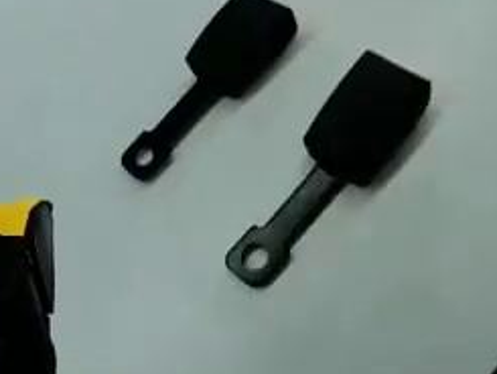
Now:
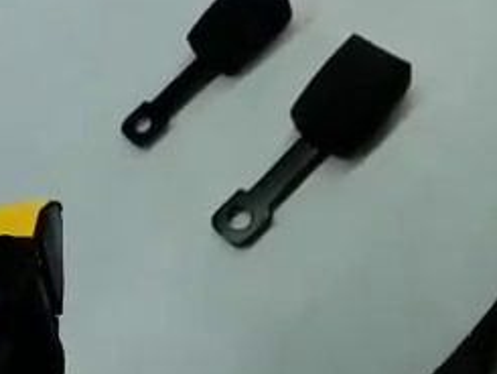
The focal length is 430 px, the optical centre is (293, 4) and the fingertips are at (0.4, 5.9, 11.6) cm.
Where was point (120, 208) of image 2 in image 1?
[126, 246]
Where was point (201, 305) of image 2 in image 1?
[219, 348]
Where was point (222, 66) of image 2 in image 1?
[225, 88]
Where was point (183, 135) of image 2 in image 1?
[188, 166]
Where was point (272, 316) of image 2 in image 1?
[295, 356]
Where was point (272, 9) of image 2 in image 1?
[276, 23]
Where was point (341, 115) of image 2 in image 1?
[358, 140]
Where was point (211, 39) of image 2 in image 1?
[212, 59]
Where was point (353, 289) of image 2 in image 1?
[379, 326]
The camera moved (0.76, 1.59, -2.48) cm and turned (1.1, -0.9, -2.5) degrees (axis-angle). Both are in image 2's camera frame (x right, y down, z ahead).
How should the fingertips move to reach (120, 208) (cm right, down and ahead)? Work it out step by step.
Same point in image 1: (126, 246)
Lens distortion: too large to triangulate
Depth by eye: about 24.4 cm
Right of the camera: about -11.4 cm
Down from the camera: about 13.4 cm
From the fingertips = (right, down, depth) - fingertips = (-11.4, 13.4, 24.4) - (0.4, 5.9, 11.6) = (-11.8, 7.5, 12.8) cm
Between the fingers? no
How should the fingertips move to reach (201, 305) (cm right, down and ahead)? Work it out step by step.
Same point in image 1: (219, 348)
Lens distortion: too large to triangulate
Depth by eye: about 19.8 cm
Right of the camera: about -5.2 cm
Down from the camera: about 17.2 cm
From the fingertips = (right, down, depth) - fingertips = (-5.2, 17.2, 19.8) - (0.4, 5.9, 11.6) = (-5.6, 11.3, 8.2) cm
Between the fingers? no
